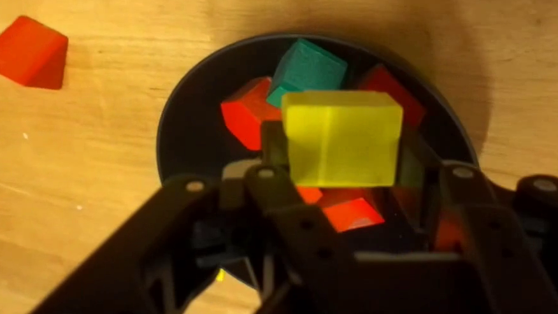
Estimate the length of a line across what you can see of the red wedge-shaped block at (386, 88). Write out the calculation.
Physical size ~ 3.8 cm
Endpoints: (366, 74), (423, 115)
Apparent size = sqrt((423 - 366)**2 + (115 - 74)**2) = 70 px
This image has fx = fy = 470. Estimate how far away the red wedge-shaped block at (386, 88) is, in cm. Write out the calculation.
Depth = focal length * physical size / apparent size = 470 * 3.8 / 70 = 25.5 cm
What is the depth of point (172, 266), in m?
0.100
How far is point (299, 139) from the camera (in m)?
0.153
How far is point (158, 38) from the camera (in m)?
0.308
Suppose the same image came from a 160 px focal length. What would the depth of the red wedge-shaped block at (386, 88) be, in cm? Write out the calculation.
Depth = focal length * physical size / apparent size = 160 * 3.8 / 70 = 8.7 cm
